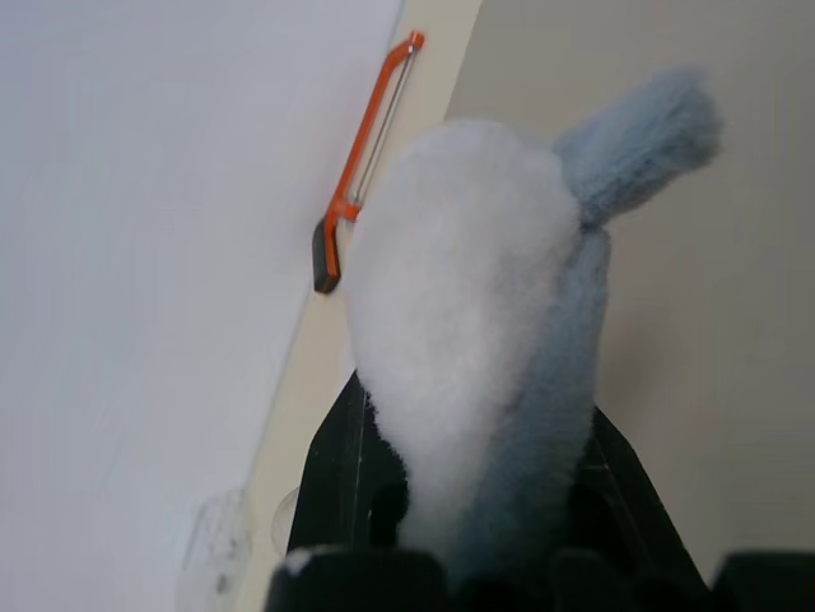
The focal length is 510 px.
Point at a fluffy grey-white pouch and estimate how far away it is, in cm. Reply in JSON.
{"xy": [485, 332], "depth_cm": 5.9}
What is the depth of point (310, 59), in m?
0.55
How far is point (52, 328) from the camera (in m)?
0.52
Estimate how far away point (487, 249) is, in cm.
6.2
